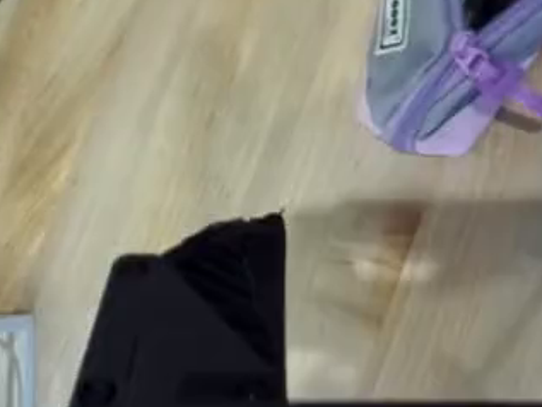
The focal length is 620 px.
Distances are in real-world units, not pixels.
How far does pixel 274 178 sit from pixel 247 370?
0.265 m

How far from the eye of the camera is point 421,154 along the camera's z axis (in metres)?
0.363

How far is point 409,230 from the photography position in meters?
0.362

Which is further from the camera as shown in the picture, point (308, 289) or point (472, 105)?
point (308, 289)

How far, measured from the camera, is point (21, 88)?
17.29 inches

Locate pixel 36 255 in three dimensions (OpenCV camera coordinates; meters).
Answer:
(-0.157, 0.035, 0.424)

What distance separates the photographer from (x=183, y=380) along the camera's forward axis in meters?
0.124

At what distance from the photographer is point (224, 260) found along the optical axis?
0.538 ft

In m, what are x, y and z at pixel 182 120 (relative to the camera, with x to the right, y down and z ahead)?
(-0.058, -0.054, 0.406)

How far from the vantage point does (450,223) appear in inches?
14.04

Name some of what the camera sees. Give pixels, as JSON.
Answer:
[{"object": "bag", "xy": [494, 9]}]

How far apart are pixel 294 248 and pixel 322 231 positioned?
0.020 metres

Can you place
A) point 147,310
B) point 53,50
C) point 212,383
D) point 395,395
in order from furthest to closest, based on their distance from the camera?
point 53,50, point 395,395, point 147,310, point 212,383

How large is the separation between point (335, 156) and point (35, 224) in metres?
0.210

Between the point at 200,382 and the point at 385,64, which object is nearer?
the point at 200,382

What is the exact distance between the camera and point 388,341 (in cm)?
36.0

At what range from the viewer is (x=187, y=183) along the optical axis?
401 millimetres

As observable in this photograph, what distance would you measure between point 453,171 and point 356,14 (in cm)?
11.4
